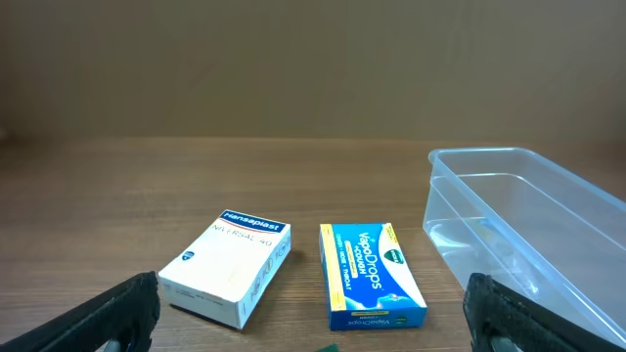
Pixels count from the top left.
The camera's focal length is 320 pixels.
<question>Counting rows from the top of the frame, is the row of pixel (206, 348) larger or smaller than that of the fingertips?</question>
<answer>The row number is larger for pixel (206, 348).</answer>
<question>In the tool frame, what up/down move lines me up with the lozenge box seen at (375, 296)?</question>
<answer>It's 13.7 centimeters down.</answer>
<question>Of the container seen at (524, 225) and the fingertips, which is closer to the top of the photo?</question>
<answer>The container seen at (524, 225) is nearer the top of the photo than the fingertips.</answer>
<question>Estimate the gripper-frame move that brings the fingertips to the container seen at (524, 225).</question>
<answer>Move the gripper 24.9 centimeters right, 14.3 centimeters down and 23.8 centimeters forward.</answer>
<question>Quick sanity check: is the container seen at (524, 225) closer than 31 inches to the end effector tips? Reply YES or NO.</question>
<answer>YES</answer>
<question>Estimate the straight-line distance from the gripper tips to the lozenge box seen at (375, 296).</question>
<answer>Around 19.3 centimeters, I'd say.</answer>
